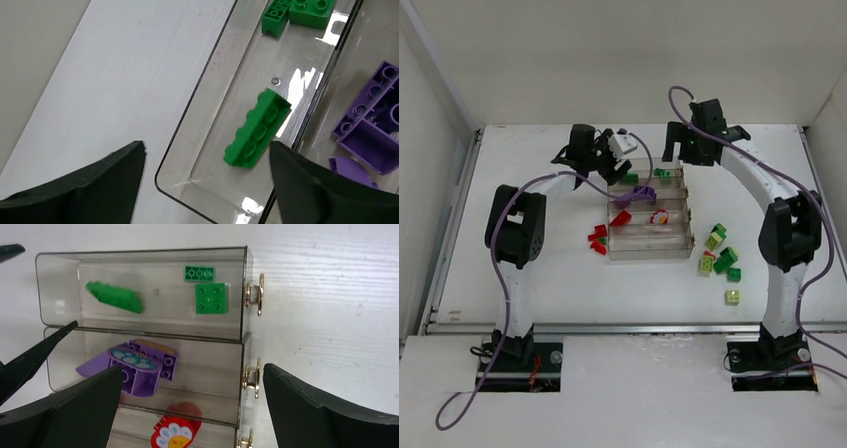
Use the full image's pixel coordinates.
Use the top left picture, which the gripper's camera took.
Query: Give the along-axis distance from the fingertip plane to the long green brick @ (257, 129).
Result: Around 4.0 cm to go.
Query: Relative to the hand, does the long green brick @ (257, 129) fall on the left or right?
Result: I'd say right.
